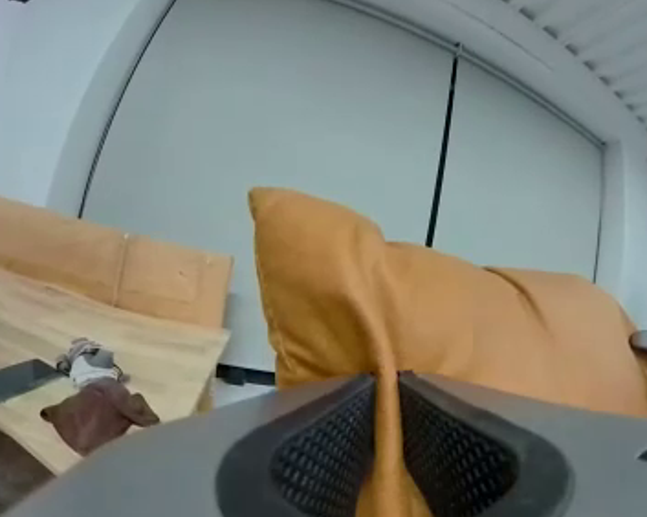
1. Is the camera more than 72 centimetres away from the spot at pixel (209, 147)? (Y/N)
Y
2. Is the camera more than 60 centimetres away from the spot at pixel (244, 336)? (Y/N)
Y
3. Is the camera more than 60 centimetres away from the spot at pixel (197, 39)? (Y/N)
Y
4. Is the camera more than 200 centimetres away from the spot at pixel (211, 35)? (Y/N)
N
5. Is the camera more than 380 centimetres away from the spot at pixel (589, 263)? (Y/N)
N
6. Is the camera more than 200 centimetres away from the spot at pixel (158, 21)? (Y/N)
N
